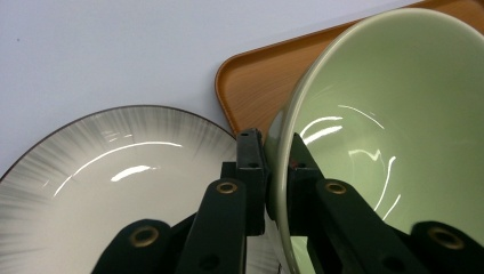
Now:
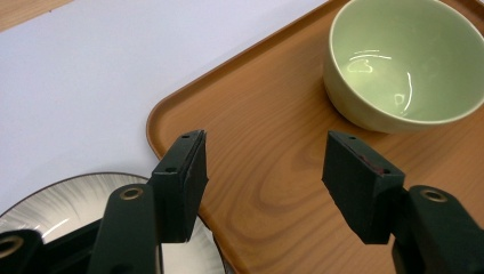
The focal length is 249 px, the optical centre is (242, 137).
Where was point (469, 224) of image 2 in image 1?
on the gripper
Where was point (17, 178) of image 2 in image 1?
[75, 93]
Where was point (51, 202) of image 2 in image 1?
[115, 123]
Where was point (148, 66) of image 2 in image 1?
[222, 20]
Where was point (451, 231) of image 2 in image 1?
on the gripper
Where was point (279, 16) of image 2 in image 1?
[350, 10]
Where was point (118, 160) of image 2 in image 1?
[178, 102]
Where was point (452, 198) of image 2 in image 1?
on the gripper
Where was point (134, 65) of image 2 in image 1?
[207, 15]
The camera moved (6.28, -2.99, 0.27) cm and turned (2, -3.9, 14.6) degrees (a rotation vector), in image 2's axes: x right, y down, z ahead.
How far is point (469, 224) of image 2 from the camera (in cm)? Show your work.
Same point in image 1: it moves with the camera, so can't triangulate
Depth by eye ≈ 5.7 cm
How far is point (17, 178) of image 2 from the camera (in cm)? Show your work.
Same point in image 1: (75, 93)
Lens distortion: small
With the camera's turn undone = (75, 93) rotated by (-2, 3.9, -14.6) degrees = (95, 143)
Disparity in x = 95 − 17 = 78 px
Pixels from centre = 95 − 242 = -147 px
Depth = (focal length × move right − pixels from centre × move ahead) ÷ disparity = (249 × 6.28 − (-147) × 0.27) ÷ 78 = (1563.72 − (-39.69)) ÷ 78 = 1603.41 ÷ 78 = 20.6 cm
